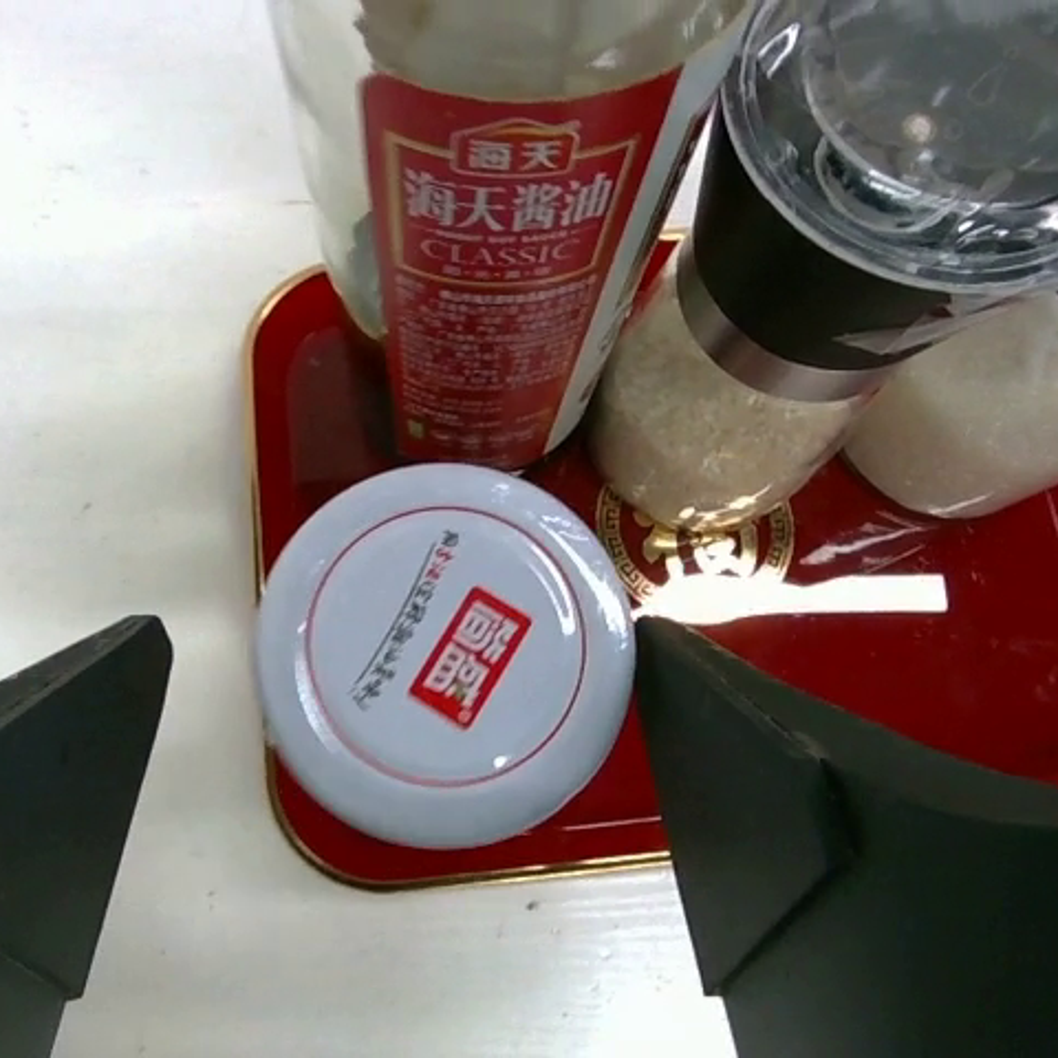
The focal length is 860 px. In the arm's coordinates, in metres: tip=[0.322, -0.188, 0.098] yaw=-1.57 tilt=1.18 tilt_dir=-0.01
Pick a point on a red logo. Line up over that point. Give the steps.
Red logo: pixel (466, 666)
Spot straight below the gripper: (395, 636)
Offset right in the picture: about 0.011 m
Offset up in the picture: about -0.007 m
Picture right, in the arm's axes = (cos(yaw), sin(yaw)) = (cos(-1.57), sin(-1.57)) = (0.001, -1.000)
Picture up, in the arm's axes = (-sin(yaw), cos(yaw)) = (1.000, 0.001)
Move = offset right * picture right + offset up * picture up = 0.011 * (0.001, -1.000) + (-0.007) * (1.000, 0.001) = (-0.007, -0.011) m
Goal = tip + move = (0.322, -0.188) + (-0.007, -0.011) = (0.315, -0.199) m
Length of the move = sqrt((-0.007)^2 + (-0.011)^2) = 0.013 m
Lined up to begin with (within 0.02 m)? 0.013 < 0.02, so yes
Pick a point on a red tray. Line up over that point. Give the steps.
Red tray: pixel (984, 638)
Spot straight below the gripper: (395, 636)
Offset right in the picture: about 0.159 m
Offset up in the picture: about 0.015 m
Picture right, in the arm's axes = (cos(yaw), sin(yaw)) = (cos(-1.57), sin(-1.57)) = (0.001, -1.000)
Picture up, in the arm's axes = (-sin(yaw), cos(yaw)) = (1.000, 0.001)
Move = offset right * picture right + offset up * picture up = 0.159 * (0.001, -1.000) + 0.015 * (1.000, 0.001) = (0.015, -0.159) m
Goal = tip + move = (0.322, -0.188) + (0.015, -0.159) = (0.337, -0.347) m
Length of the move = sqrt(0.015^2 + (-0.159)^2) = 0.160 m
Lined up to begin with (within 0.02 m)? 0.160 >= 0.02, so no
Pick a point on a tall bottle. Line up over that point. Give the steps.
Tall bottle: pixel (494, 144)
Spot straight below the gripper: (395, 636)
Offset right in the picture: about 0.012 m
Offset up in the picture: about 0.046 m
Picture right, in the arm's axes = (cos(yaw), sin(yaw)) = (cos(-1.57), sin(-1.57)) = (0.001, -1.000)
Picture up, in the arm's axes = (-sin(yaw), cos(yaw)) = (1.000, 0.001)
Move = offset right * picture right + offset up * picture up = 0.012 * (0.001, -1.000) + 0.046 * (1.000, 0.001) = (0.046, -0.012) m
Goal = tip + move = (0.322, -0.188) + (0.046, -0.012) = (0.368, -0.200) m
Length of the move = sqrt(0.046^2 + (-0.012)^2) = 0.048 m
Lined up to begin with (within 0.02 m)? 0.048 >= 0.02, so no
